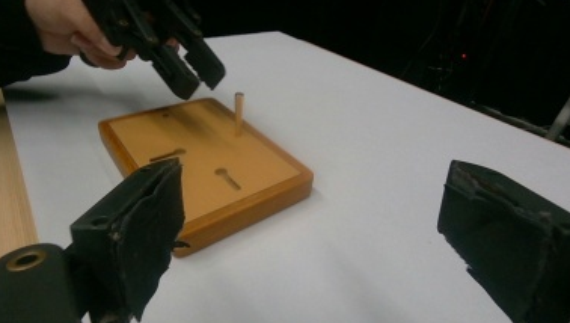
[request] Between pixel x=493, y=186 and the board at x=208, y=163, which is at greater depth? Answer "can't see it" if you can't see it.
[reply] board at x=208, y=163
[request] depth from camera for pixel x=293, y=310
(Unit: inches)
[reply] 7.4
